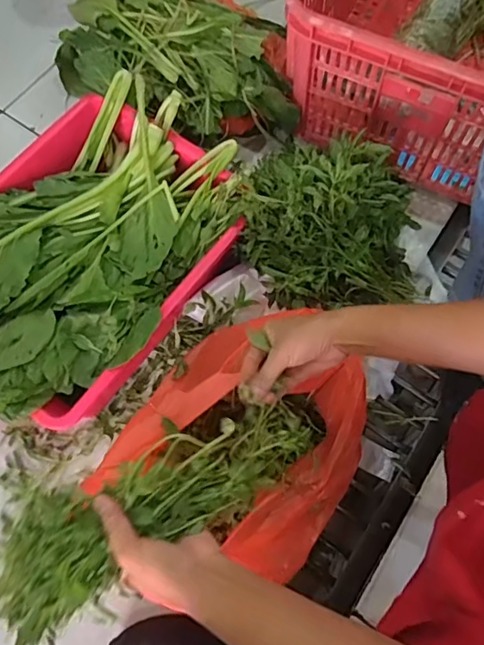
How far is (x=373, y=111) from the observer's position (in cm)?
75.1

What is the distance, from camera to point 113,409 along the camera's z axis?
737mm

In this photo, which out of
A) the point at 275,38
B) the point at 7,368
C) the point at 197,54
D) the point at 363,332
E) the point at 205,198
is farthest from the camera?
the point at 275,38

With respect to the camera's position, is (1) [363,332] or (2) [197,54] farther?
(2) [197,54]

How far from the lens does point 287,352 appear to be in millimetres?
502

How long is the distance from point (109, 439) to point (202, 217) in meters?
0.327

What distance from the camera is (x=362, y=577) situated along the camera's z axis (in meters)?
0.665

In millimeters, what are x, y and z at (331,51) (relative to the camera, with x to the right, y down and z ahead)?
(121, -367, 679)

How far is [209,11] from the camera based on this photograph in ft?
2.723

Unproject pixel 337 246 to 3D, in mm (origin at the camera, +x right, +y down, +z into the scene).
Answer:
(125, -100, 665)

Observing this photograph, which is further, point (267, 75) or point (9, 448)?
point (267, 75)

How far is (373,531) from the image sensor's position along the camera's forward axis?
681mm

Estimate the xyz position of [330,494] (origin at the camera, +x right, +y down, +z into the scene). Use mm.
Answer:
(104, 199, 608)

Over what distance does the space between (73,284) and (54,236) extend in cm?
7.8

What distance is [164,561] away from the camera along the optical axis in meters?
0.415

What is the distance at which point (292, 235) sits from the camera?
65.0cm

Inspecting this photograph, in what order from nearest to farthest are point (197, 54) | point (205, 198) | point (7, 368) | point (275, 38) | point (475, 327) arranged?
1. point (475, 327)
2. point (7, 368)
3. point (205, 198)
4. point (197, 54)
5. point (275, 38)

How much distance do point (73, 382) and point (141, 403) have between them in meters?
0.124

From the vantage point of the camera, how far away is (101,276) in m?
0.694

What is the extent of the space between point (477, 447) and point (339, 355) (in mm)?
164

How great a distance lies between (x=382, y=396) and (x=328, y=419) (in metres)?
0.135

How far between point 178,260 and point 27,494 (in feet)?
1.189

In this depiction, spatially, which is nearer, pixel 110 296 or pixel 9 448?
pixel 110 296
